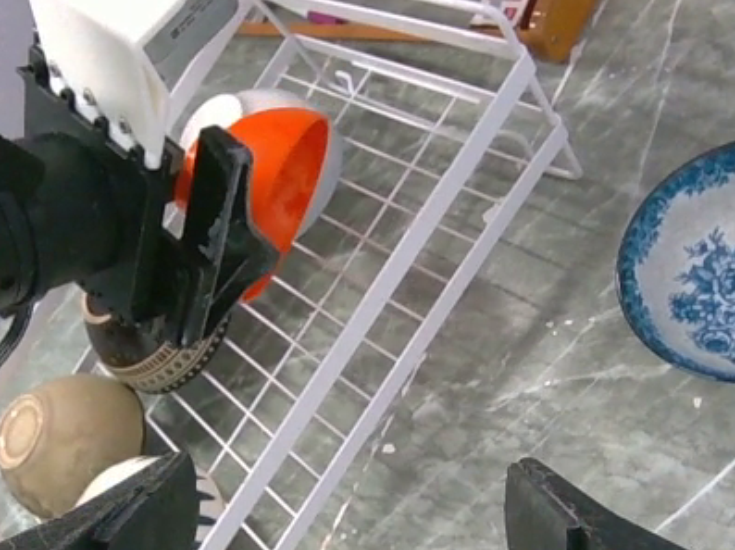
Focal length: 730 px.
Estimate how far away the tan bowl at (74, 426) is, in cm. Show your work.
True span ≈ 9.8 cm
Edges: (6, 484), (125, 387)
Span in the image = √((125 - 6)² + (484 - 387)²) = 154 px
Depth = focal length · true span / span in the image = 730 · 9.8 / 154 = 46.5 cm
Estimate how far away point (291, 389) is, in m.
0.51
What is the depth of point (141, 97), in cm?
24.4
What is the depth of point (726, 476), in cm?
34.2
